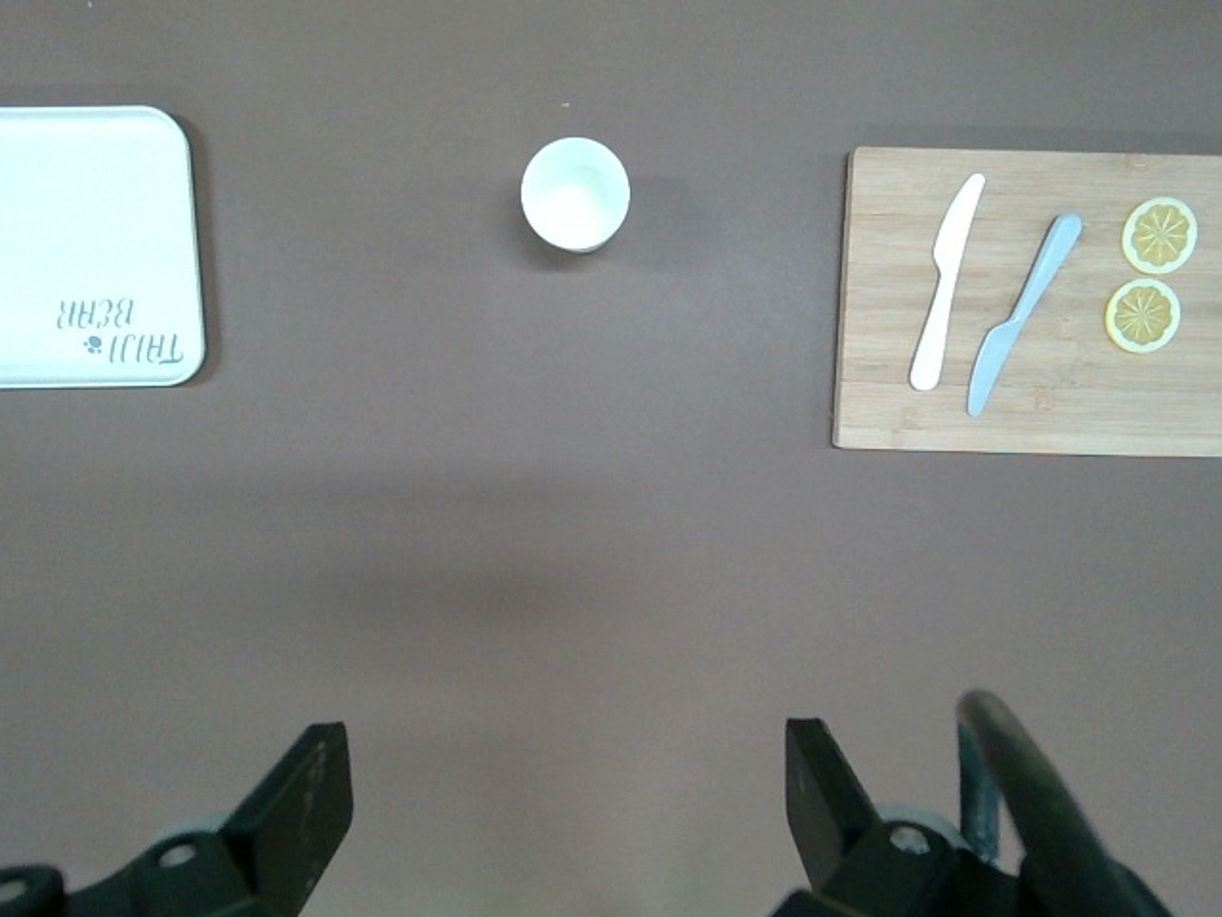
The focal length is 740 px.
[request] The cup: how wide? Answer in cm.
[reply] 7.6 centimetres
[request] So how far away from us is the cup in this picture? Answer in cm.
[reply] 52.9 centimetres
